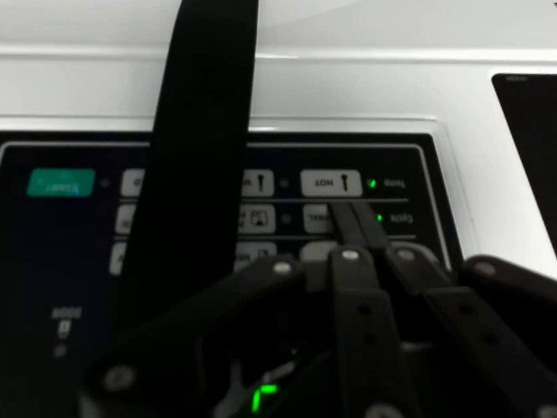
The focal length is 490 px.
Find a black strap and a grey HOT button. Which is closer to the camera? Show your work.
Black strap: at (180, 251), depth ≈ 16.5 cm
Grey HOT button: at (322, 181), depth ≈ 18.6 cm
Compare the depths: 16.5 < 18.6
Answer: black strap
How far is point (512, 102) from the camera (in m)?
0.213
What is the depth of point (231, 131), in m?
0.191
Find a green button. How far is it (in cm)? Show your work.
Location: (53, 181)
Edges: (29, 182), (93, 182)
Apparent span = 93 - 29 = 64 px
True span ≈ 2.4 cm
Depth = focal length × true span / apparent span = 490 × 2.4 / 64 = 18.4 cm
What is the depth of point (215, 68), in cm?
20.9
